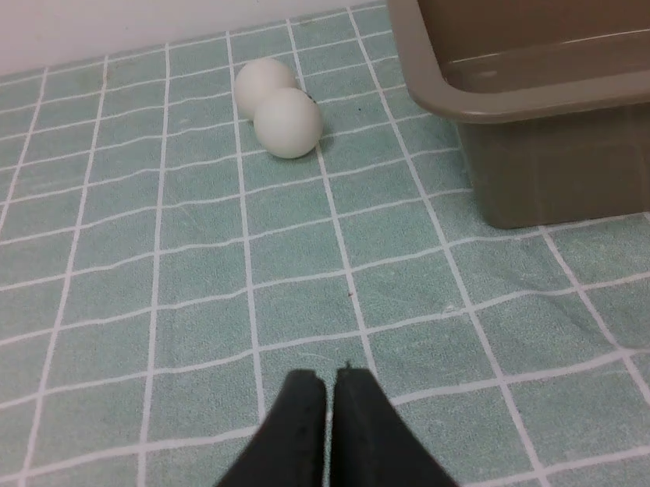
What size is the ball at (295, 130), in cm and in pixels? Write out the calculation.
Actual size ≈ 3.8 cm
Endpoints: (264, 100), (313, 148)
Size in pixels = sqrt((313 - 264)^2 + (148 - 100)^2) = 69 px
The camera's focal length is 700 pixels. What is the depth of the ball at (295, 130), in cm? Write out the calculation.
Depth = focal length * actual size / size in pixels = 700 * 3.8 / 69 = 38.6 cm
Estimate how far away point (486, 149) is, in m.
0.290
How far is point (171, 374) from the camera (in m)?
0.303
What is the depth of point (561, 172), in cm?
30.2
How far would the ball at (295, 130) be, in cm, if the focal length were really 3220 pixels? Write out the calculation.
Depth = focal length * actual size / size in pixels = 3220 * 3.8 / 69 = 177.3 cm
